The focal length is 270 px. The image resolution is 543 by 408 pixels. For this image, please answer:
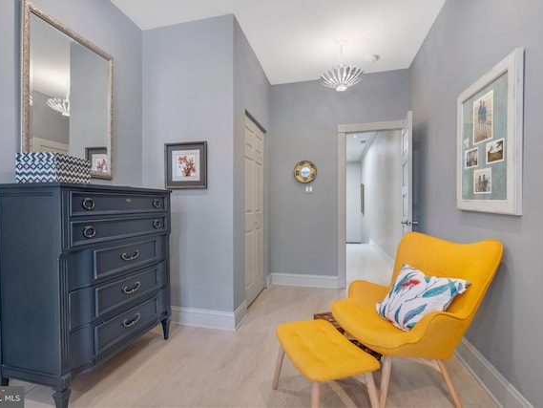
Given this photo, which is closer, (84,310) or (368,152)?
(84,310)

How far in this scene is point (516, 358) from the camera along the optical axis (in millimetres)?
1472

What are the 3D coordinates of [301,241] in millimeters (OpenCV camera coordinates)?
(403, 514, 3793)

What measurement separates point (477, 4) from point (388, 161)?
3852mm

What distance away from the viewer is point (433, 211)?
2592mm

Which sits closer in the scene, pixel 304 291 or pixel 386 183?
pixel 304 291

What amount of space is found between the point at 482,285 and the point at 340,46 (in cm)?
258

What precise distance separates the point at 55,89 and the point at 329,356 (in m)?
2.34

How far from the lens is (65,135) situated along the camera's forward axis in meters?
1.87

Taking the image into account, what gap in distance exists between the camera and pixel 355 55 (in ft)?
10.3

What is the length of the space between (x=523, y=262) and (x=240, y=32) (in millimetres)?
2740

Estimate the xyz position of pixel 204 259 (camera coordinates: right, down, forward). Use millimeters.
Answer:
(-618, 511, 2511)

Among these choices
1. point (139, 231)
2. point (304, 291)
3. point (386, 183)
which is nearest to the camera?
point (139, 231)

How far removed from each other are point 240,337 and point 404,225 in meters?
2.06

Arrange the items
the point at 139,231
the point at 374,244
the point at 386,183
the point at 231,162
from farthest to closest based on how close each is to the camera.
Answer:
1. the point at 374,244
2. the point at 386,183
3. the point at 231,162
4. the point at 139,231

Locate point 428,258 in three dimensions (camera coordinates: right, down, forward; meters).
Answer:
(1.07, 0.37, 1.91)

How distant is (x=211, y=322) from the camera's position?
2.49m

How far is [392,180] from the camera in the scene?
17.2ft

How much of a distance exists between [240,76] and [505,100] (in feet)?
6.61

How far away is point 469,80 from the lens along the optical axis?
76.5 inches

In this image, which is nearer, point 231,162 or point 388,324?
point 388,324

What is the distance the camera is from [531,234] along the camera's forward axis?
1370 mm

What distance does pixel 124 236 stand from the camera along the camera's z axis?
174cm
